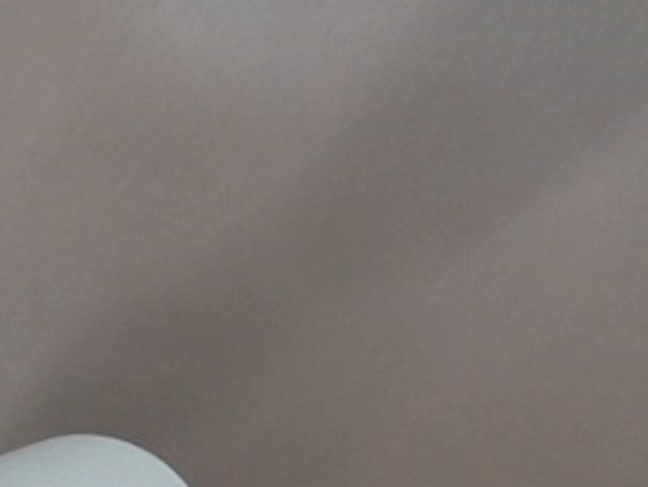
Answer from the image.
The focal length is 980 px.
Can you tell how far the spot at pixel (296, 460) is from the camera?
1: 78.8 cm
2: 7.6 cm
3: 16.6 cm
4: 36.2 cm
4
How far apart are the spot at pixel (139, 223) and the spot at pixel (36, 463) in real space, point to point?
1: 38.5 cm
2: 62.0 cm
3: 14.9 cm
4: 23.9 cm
3
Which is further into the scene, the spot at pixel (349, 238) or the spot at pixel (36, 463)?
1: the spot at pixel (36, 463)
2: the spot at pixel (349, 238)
2
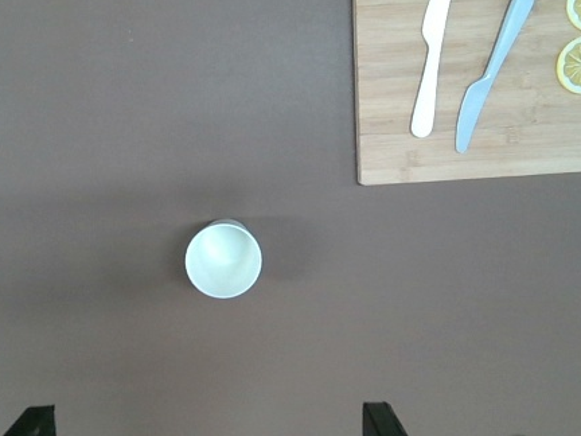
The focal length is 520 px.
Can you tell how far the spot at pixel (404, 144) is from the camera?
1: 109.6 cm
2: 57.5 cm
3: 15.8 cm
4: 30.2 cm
2
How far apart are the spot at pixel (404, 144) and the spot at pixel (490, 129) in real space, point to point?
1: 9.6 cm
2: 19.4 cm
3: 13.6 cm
1
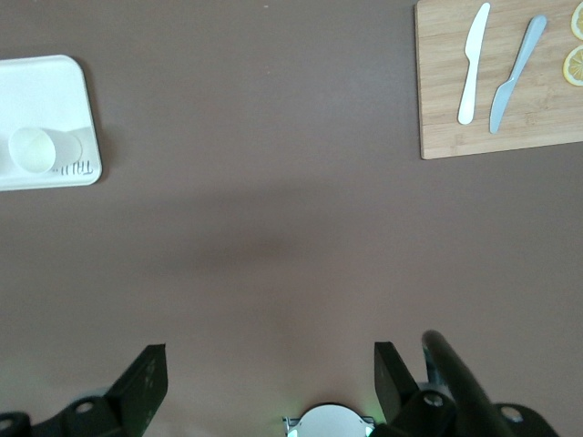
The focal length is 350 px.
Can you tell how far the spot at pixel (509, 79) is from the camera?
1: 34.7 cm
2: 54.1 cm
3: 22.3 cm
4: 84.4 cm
2
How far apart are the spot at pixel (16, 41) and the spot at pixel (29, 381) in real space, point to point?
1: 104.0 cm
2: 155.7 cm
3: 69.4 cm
3
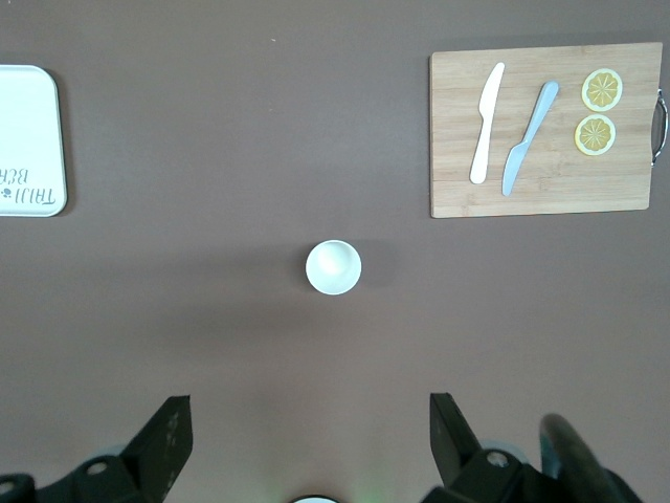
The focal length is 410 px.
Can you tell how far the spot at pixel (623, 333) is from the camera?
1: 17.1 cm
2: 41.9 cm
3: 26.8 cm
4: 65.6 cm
4
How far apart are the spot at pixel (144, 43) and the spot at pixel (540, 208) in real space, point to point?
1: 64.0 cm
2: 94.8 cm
1
